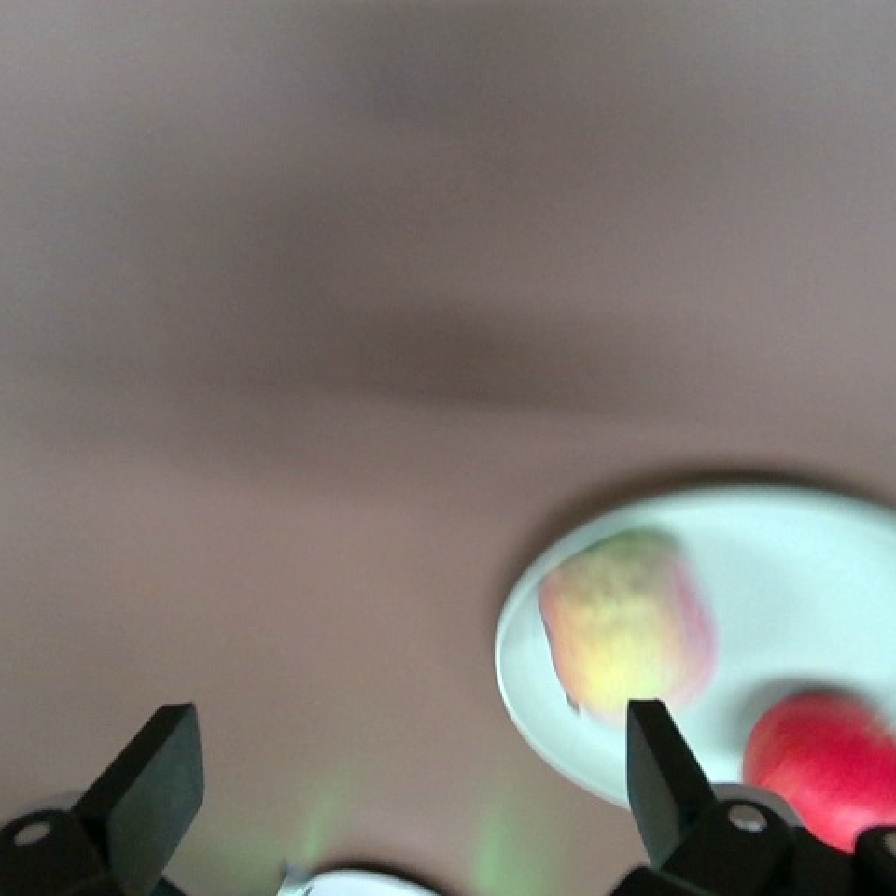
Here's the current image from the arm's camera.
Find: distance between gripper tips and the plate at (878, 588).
About 9.7in
